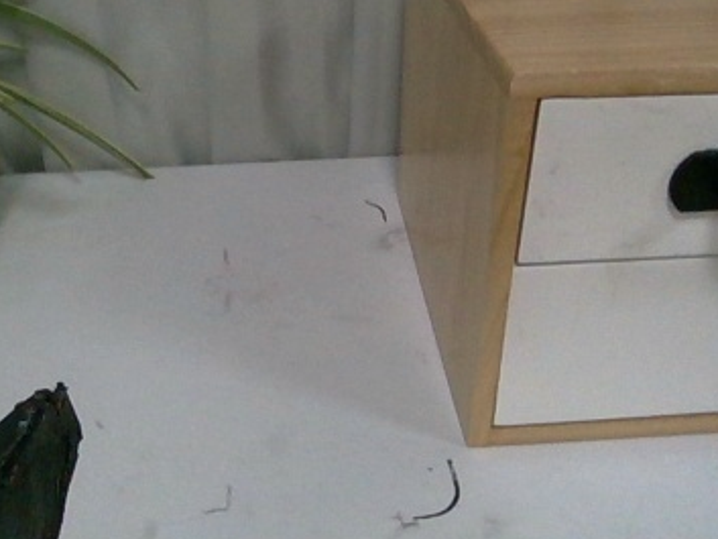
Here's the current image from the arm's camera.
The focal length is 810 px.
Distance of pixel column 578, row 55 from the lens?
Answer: 0.326m
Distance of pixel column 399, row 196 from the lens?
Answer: 0.627m
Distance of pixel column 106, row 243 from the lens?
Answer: 0.580m
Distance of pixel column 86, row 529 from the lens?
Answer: 0.385m
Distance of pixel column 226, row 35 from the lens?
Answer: 0.608m
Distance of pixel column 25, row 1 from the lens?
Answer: 0.564m
